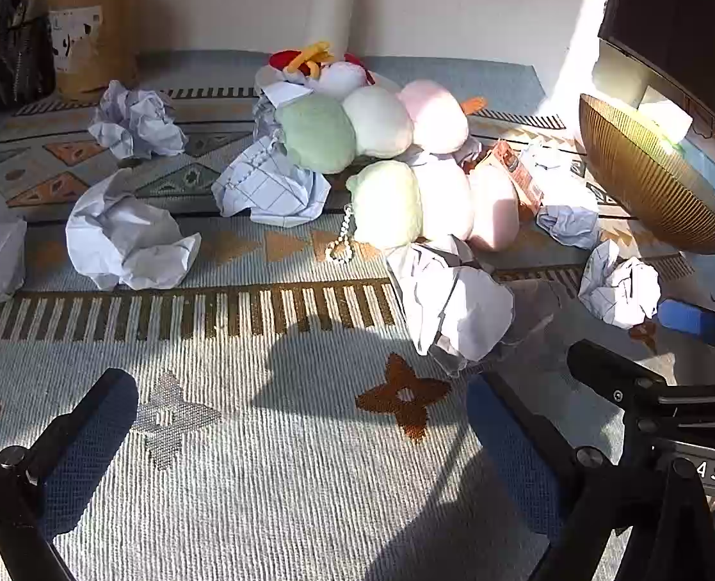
1. Under 20 cm from the camera, the spot at pixel 516,452? True or false?
true
2. The spot at pixel 466,448 vs the spot at pixel 376,509: is the first one nearer the camera? True or false?
false
3. Please report the distance between the lens and the spot at pixel 449,168. Give it in centimetres. Roughly is fine.
22 cm.
4. How far is the spot at pixel 511,90 from where the picture was taken? Give it in centimetres. Roughly is fine.
47 cm.
5. Give me the range from the camera to the spot at pixel 260,389. Give it in centimetres. Roughly is fine.
I'd estimate 15 cm.
6. What depth does the camera see the spot at pixel 369,117 at? Give it in centimetres. Roughly is fine.
21 cm or so.
